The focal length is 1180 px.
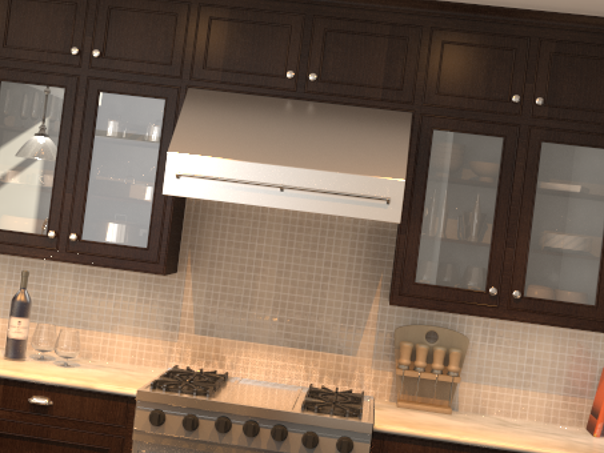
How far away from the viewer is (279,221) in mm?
5147

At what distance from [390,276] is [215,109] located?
3.49ft

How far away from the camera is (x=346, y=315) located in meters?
5.13

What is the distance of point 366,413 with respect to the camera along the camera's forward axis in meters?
4.70

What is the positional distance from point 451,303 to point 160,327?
1.29 m

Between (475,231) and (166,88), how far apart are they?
1.40 m

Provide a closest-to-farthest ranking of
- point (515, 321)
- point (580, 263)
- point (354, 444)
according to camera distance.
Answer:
1. point (354, 444)
2. point (580, 263)
3. point (515, 321)

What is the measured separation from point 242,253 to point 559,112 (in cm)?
147

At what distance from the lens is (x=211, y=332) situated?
5.17 metres

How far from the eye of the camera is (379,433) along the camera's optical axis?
14.8 ft

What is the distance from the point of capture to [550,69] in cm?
477

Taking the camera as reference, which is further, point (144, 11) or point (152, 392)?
point (144, 11)

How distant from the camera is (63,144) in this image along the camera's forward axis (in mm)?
4906

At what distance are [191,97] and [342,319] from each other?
1164 millimetres

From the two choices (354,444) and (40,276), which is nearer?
(354,444)

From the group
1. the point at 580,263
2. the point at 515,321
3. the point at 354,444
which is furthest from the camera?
the point at 515,321

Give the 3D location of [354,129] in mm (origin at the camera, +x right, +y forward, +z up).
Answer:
(207, 4718, 388)

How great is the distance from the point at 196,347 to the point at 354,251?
808mm

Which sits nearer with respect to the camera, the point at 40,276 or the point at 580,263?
the point at 580,263

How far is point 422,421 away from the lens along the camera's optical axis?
4688 mm

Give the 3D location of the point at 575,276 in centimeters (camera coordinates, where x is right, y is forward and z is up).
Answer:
(109, 478, -20)

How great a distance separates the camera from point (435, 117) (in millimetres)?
4805

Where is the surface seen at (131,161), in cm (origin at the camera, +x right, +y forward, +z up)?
(-72, 489, 27)
